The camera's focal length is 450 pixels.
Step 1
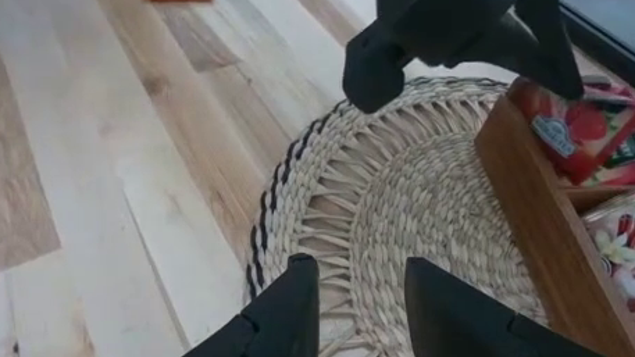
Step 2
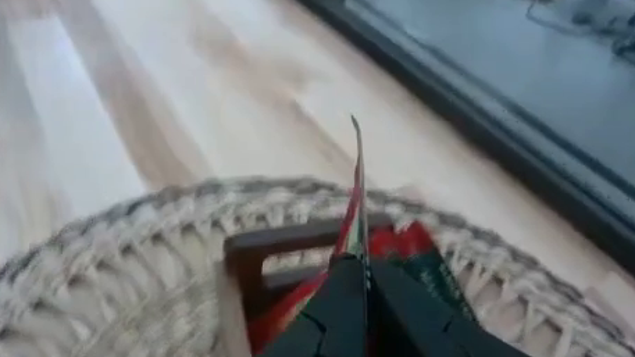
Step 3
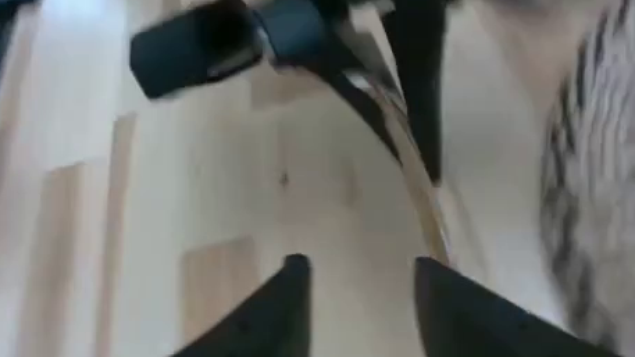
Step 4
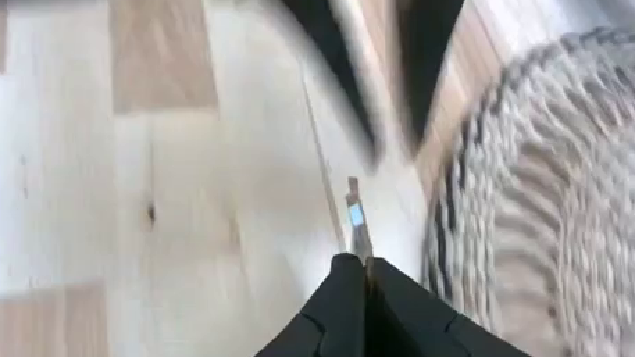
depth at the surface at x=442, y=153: 22 cm.
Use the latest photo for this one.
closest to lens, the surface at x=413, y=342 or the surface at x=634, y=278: The surface at x=413, y=342.
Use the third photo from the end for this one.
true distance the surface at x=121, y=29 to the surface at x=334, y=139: 23 cm.
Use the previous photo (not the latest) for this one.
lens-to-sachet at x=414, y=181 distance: 18 cm.
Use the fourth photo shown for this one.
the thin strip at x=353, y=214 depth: 20 cm.
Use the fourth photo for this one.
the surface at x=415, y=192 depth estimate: 21 cm.
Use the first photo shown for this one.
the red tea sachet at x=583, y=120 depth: 27 cm.
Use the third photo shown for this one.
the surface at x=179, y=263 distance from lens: 21 cm.
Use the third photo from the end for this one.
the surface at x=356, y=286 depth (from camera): 9 cm.
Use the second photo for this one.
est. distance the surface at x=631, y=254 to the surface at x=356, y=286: 26 cm.
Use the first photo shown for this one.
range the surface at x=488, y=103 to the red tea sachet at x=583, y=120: 11 cm.
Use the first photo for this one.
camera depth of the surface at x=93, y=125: 32 cm.
